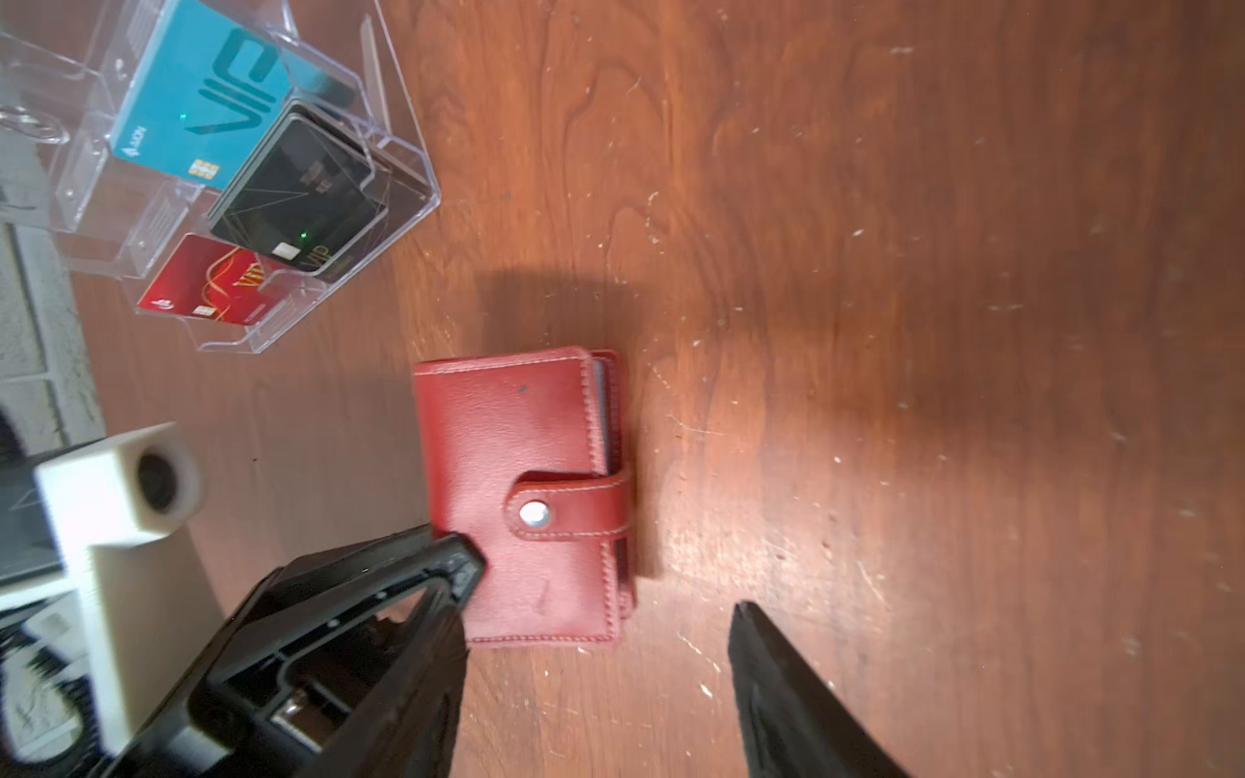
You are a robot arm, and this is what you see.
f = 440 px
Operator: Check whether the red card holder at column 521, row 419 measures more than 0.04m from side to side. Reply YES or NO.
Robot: YES.
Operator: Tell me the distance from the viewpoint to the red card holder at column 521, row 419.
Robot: Around 0.154m.
